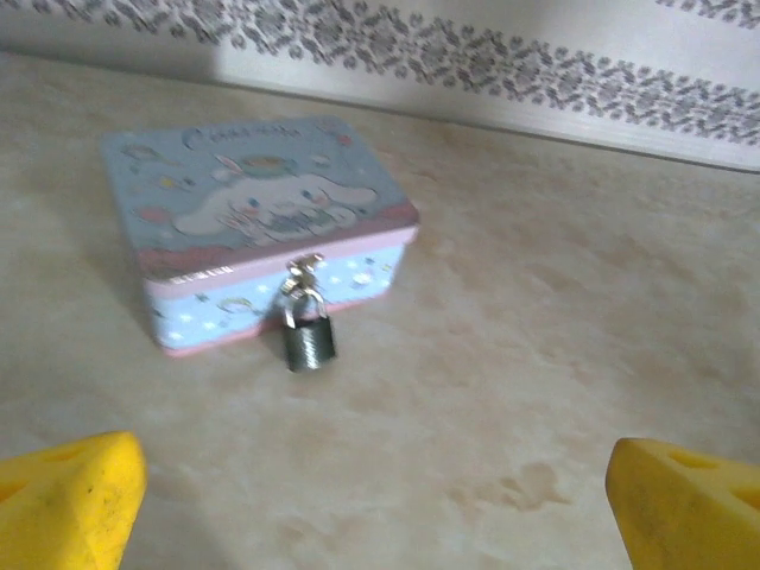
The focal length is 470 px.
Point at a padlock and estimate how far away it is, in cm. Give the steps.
Position in the image: (310, 343)
Endpoints: (299, 288), (313, 369)
Span in pixels = sqrt((313 - 299)**2 + (369 - 288)**2) = 82 px
Physical span ~ 5.1 cm
Distance from the camera = focal length * physical span / span in pixels = 470 * 5.1 / 82 = 29.2 cm
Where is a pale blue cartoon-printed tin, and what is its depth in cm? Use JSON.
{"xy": [222, 202], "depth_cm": 27.4}
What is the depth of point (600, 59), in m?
0.550
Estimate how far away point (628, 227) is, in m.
0.511
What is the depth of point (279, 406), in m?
0.279
